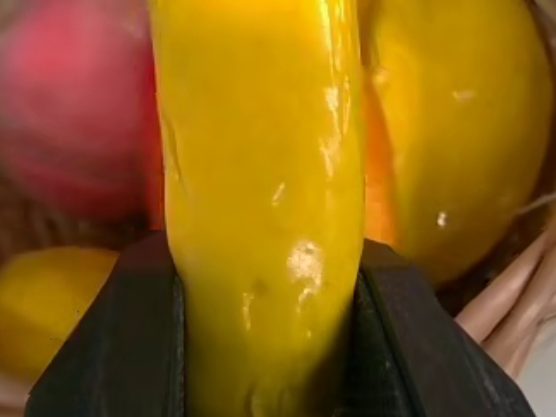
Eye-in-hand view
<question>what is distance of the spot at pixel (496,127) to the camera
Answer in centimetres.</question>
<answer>The spot at pixel (496,127) sits about 16.7cm away.</answer>
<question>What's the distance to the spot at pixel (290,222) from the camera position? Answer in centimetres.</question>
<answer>Depth: 7.3cm.</answer>
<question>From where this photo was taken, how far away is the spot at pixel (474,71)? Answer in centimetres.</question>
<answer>17.1cm, roughly.</answer>
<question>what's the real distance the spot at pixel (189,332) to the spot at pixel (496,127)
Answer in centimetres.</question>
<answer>Roughly 11.3cm.</answer>
